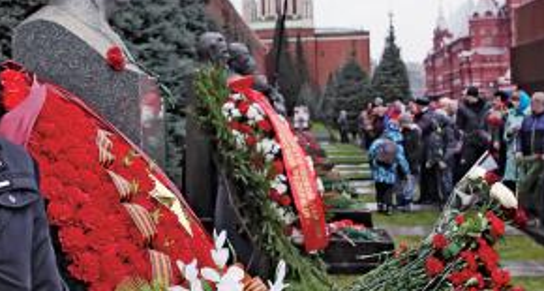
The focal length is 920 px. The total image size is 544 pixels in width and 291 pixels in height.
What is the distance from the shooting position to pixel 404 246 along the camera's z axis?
209 inches

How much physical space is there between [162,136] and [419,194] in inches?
671

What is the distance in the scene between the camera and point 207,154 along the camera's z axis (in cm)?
558

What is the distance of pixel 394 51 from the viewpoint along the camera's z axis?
178ft

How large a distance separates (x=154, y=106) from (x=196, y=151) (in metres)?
1.69

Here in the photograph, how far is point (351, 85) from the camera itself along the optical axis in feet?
208

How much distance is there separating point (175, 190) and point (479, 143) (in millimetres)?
13961

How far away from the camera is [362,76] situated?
6492 cm

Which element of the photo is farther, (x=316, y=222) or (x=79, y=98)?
(x=316, y=222)

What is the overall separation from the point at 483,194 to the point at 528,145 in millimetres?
10584

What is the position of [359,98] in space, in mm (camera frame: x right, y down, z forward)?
(5574, -3037, 60465)

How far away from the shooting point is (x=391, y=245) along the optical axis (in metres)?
11.3

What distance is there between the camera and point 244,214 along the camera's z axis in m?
5.63

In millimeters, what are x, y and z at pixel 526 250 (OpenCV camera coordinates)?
(3434, 1432, 12978)

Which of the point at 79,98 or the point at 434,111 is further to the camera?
the point at 434,111

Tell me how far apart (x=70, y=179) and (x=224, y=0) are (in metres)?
50.5

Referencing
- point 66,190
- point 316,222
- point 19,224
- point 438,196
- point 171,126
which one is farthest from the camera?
point 438,196

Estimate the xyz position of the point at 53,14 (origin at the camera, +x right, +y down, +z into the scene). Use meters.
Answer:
(-0.92, -0.56, 3.80)

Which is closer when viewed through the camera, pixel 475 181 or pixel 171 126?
pixel 475 181

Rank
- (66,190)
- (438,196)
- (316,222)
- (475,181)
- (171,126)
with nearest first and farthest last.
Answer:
(66,190) → (475,181) → (316,222) → (171,126) → (438,196)

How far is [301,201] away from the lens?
22.0 feet

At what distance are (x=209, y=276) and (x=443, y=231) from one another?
2.14 metres

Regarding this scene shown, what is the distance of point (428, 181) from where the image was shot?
62.7 ft
